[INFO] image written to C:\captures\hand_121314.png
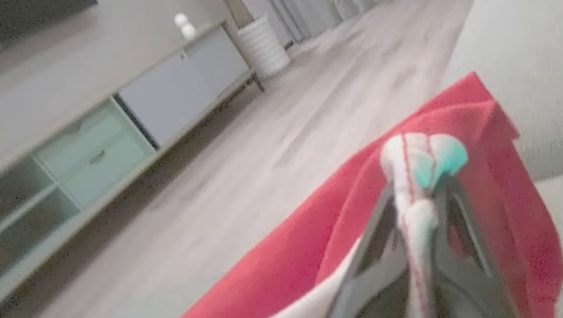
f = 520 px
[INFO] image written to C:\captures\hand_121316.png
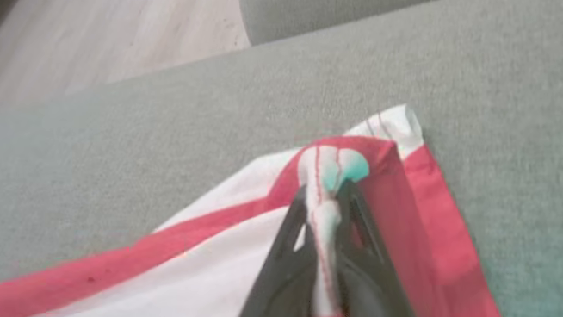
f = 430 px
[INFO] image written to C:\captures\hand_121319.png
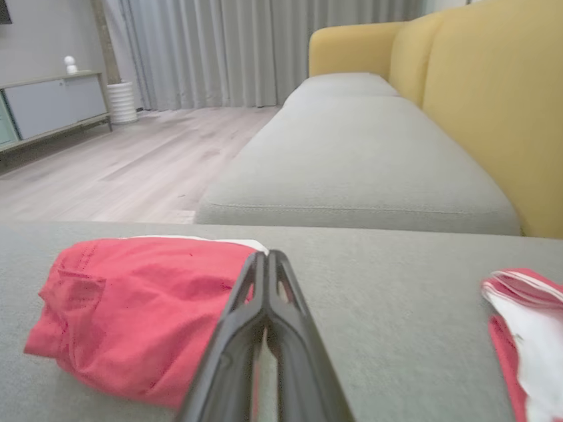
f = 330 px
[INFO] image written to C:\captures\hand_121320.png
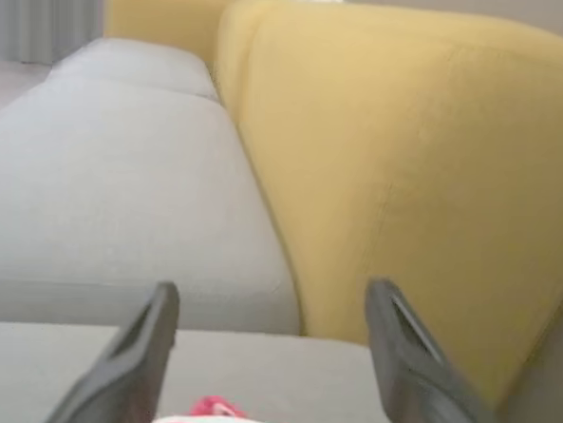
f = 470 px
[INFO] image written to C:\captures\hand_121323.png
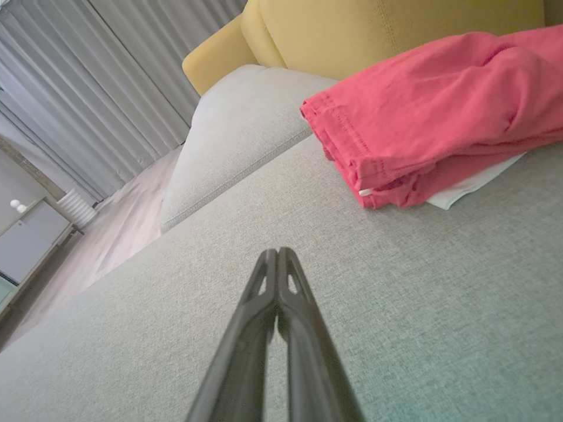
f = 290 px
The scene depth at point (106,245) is 2.02 m.
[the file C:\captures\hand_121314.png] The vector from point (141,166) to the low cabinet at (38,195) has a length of 0.44 m.
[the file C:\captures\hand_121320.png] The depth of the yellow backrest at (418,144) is 0.48 m.
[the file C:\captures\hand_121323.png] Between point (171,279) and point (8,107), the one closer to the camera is point (171,279).
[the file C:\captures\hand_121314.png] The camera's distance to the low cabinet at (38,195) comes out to 2.22 m.
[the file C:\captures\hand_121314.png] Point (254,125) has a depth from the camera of 2.73 m.
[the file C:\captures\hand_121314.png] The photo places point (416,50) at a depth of 2.28 m.
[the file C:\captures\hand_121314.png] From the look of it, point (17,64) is 2.58 m from the camera.
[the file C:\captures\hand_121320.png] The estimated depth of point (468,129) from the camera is 0.47 m.
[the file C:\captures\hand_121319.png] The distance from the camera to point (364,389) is 0.20 m.
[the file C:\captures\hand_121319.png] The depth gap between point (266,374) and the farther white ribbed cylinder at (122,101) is 2.83 m.
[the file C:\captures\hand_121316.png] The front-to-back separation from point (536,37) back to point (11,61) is 1.46 m.
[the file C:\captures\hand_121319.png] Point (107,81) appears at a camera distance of 3.04 m.
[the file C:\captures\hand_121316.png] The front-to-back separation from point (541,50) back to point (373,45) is 0.05 m.
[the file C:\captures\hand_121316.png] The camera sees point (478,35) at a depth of 0.17 m.
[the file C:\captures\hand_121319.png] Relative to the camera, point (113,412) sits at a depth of 0.18 m.
